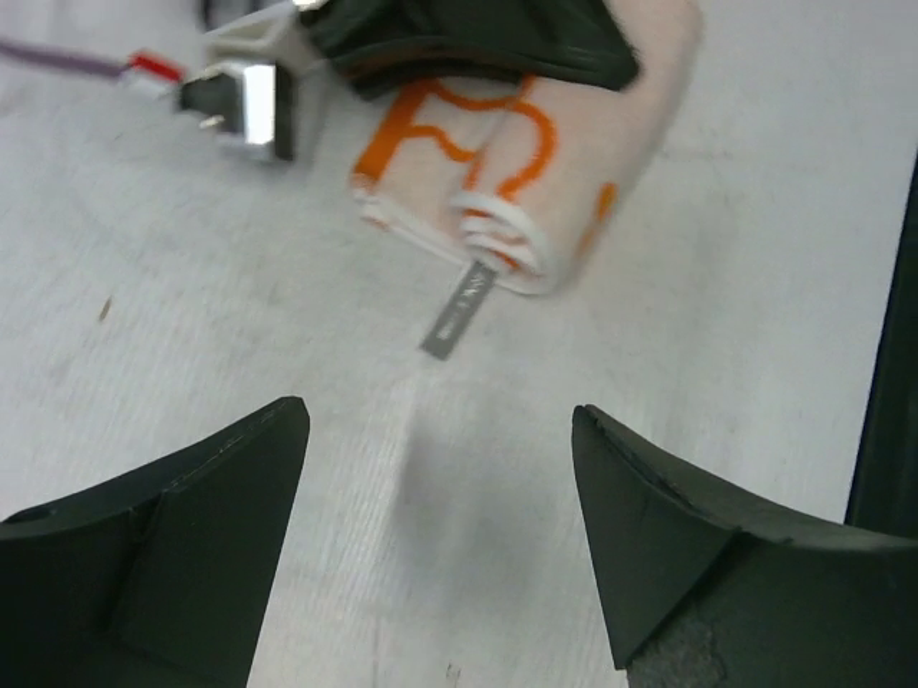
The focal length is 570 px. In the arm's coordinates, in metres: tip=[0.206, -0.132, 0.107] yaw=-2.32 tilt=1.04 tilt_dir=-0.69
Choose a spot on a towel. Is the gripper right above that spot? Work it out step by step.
Towel: pixel (502, 175)
Spot straight below the gripper: (469, 423)
Offset right in the image: about 0.017 m
Offset up in the image: about 0.089 m
Image right, in the arm's axes = (cos(yaw), sin(yaw)) = (cos(-2.32), sin(-2.32)) = (-0.681, -0.732)
Image up, in the arm's axes = (-sin(yaw), cos(yaw)) = (0.732, -0.681)
Move = offset right * image right + offset up * image up = 0.017 * (-0.681, -0.732) + 0.089 * (0.732, -0.681) = (0.054, -0.073) m
New position = tip + move = (0.206, -0.132) + (0.054, -0.073) = (0.260, -0.205) m
Length of the move = sqrt(0.054^2 + (-0.073)^2) = 0.091 m
Lined up (within 0.02 m)? 0.091 >= 0.02, so no
